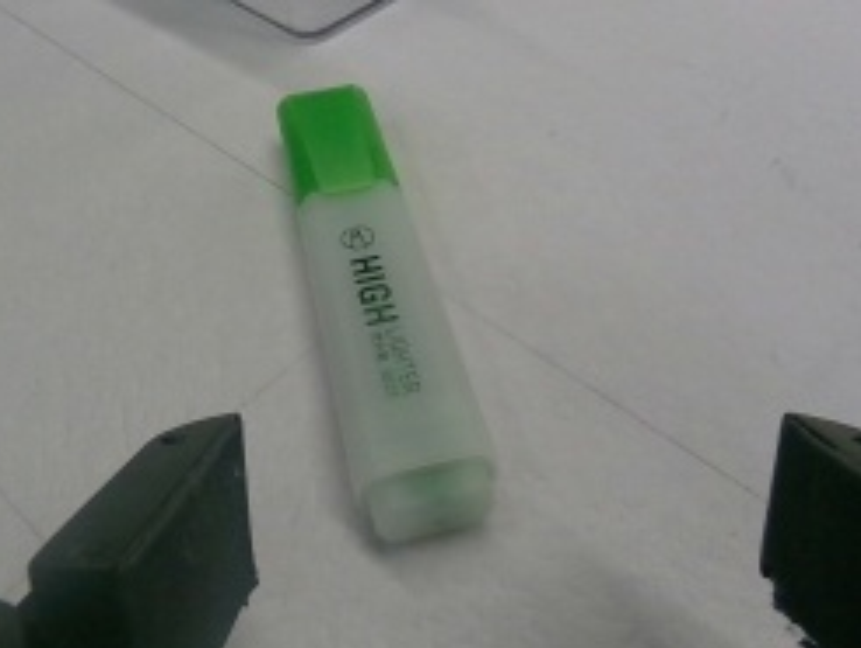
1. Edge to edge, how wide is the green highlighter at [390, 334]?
Somewhere near 2.7 centimetres.
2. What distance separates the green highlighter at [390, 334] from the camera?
It's 14.5 centimetres away.
